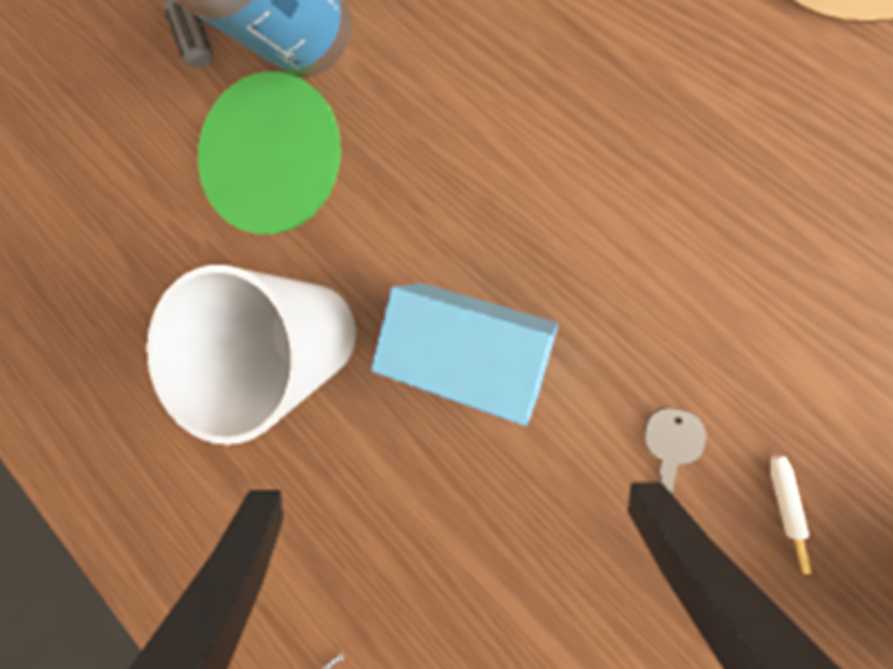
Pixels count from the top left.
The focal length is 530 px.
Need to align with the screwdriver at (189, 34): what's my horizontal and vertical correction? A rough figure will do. left: 15 cm and up: 15 cm
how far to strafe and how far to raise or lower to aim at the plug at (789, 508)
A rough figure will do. right: 17 cm and down: 8 cm
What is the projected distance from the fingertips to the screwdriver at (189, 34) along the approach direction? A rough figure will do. 25 cm
